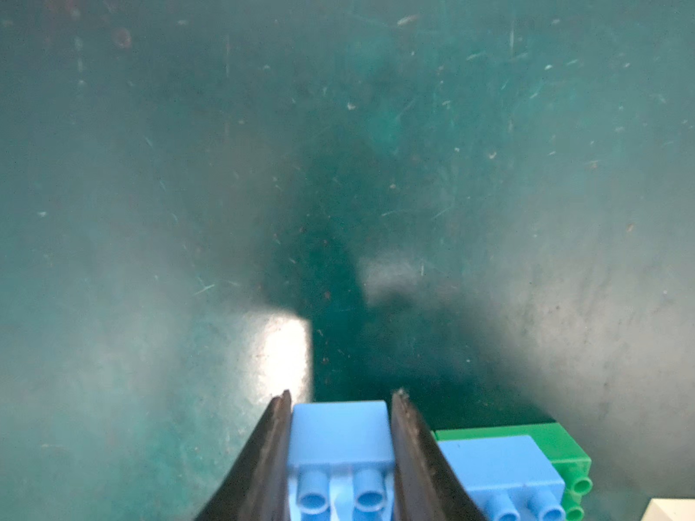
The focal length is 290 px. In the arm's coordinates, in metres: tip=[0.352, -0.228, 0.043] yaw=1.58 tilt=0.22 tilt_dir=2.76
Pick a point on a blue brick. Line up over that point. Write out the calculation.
Blue brick: pixel (340, 460)
Spot straight below the gripper: (344, 418)
Gap right in the image: about -0.003 m
Gap up in the image: about 0.001 m
Image right, in the arm's axes = (cos(yaw), sin(yaw)) = (cos(1.58), sin(1.58)) = (-0.009, 1.000)
Image up, in the arm's axes = (-sin(yaw), cos(yaw)) = (-1.000, -0.009)
Move = gap right * image right + gap up * image up = -0.003 * (-0.009, 1.000) + 0.001 * (-1.000, -0.009) = (-0.001, -0.003) m
Goal = tip + move = (0.352, -0.228) + (-0.001, -0.003) = (0.351, -0.231) m
Length of the move = sqrt((-0.001)^2 + (-0.003)^2) = 0.003 m
Lined up before moving (within 0.02 m)? 0.003 < 0.02, so yes
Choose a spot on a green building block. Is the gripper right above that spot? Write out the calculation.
Green building block: pixel (563, 451)
Spot straight below the gripper: (344, 418)
Gap right in the image: about 0.097 m
Gap up in the image: about -0.038 m
Image right, in the arm's axes = (cos(yaw), sin(yaw)) = (cos(1.58), sin(1.58)) = (-0.009, 1.000)
Image up, in the arm's axes = (-sin(yaw), cos(yaw)) = (-1.000, -0.009)
Move = gap right * image right + gap up * image up = 0.097 * (-0.009, 1.000) + (-0.038) * (-1.000, -0.009) = (0.037, 0.097) m
Goal = tip + move = (0.352, -0.228) + (0.037, 0.097) = (0.389, -0.131) m
Length of the move = sqrt(0.037^2 + 0.097^2) = 0.104 m
Lined up (within 0.02 m)? 0.104 >= 0.02, so no
